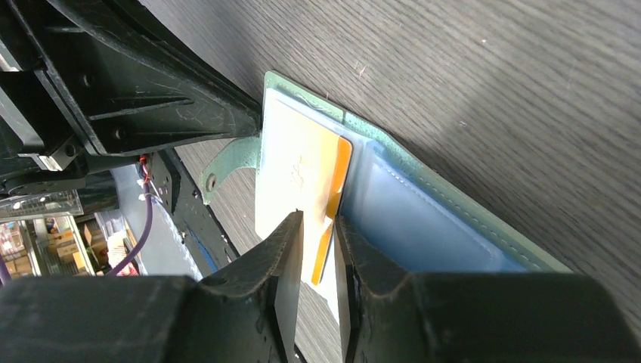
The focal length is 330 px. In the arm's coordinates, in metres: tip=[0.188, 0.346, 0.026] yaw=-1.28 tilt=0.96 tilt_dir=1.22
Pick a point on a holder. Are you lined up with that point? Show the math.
Holder: pixel (422, 219)
Spot straight below the gripper: (329, 214)
Offset right in the image ≈ 0.045 m
Offset up in the image ≈ 0.012 m
Image right, in the arm's axes = (cos(yaw), sin(yaw)) = (cos(-1.28), sin(-1.28)) = (0.287, -0.958)
Image up, in the arm's axes = (-sin(yaw), cos(yaw)) = (0.958, 0.287)
Move = offset right * image right + offset up * image up = 0.045 * (0.287, -0.958) + 0.012 * (0.958, 0.287) = (0.024, -0.040) m
Target = tip + move = (0.188, 0.346) + (0.024, -0.040) = (0.212, 0.306) m
Distance to move = sqrt(0.024^2 + (-0.040)^2) = 0.047 m
Lined up (within 0.02 m)? 0.047 >= 0.02, so no
